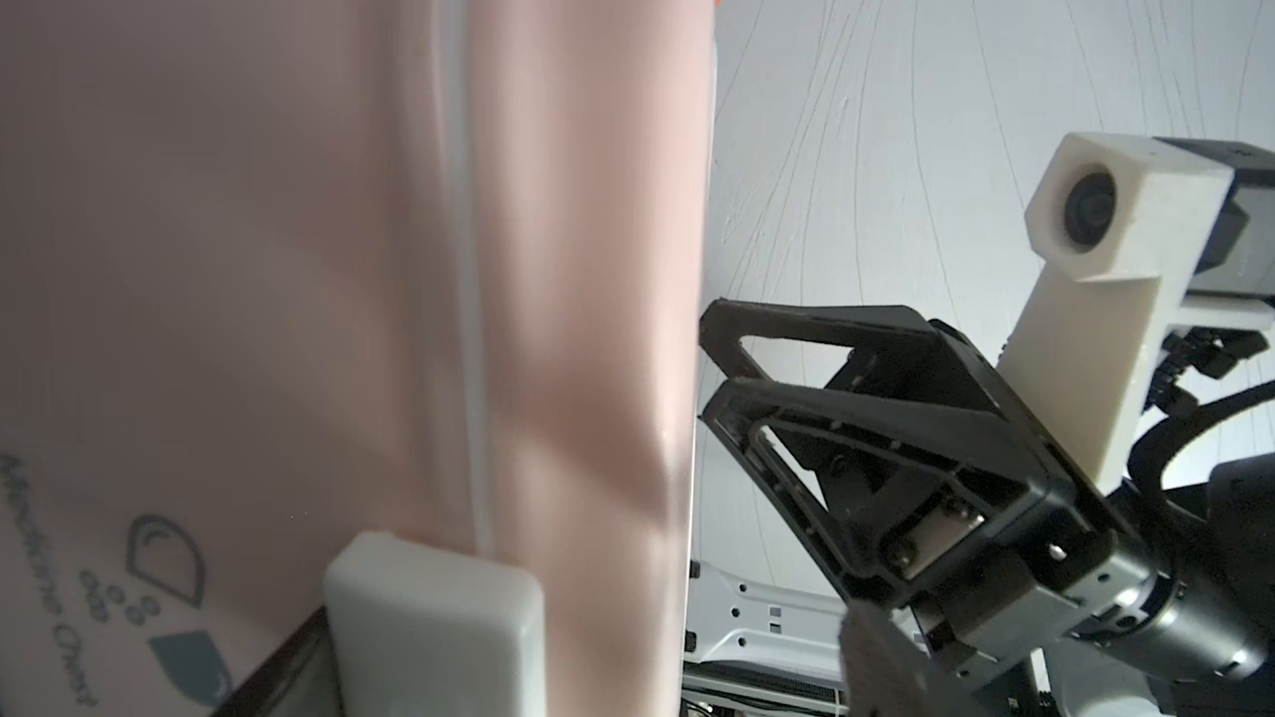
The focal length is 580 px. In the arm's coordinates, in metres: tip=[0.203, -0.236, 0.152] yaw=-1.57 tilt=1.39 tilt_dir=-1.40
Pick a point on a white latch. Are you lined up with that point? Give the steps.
White latch: at (437, 671)
Spot straight below the gripper: (172, 577)
Offset right in the picture ~ -0.016 m, after correcting for the viewing angle (in raw pixels, the point is right of the landing spot)
Offset up in the picture ~ 0.007 m, after correcting for the viewing angle (in raw pixels, the point is below the landing spot)
Picture right, in the arm's axes = (cos(yaw), sin(yaw)) = (cos(-1.57), sin(-1.57)) = (0.001, -1.000)
Picture up, in the arm's axes = (-sin(yaw), cos(yaw)) = (1.000, 0.001)
Move = offset right * picture right + offset up * picture up = -0.016 * (0.001, -1.000) + 0.007 * (1.000, 0.001) = (0.007, 0.016) m
New position = tip + move = (0.203, -0.236) + (0.007, 0.016) = (0.210, -0.220) m
Length of the move = sqrt(0.007**2 + 0.016**2) = 0.017 m
Lined up (within 0.02 m)? 0.017 < 0.02, so yes
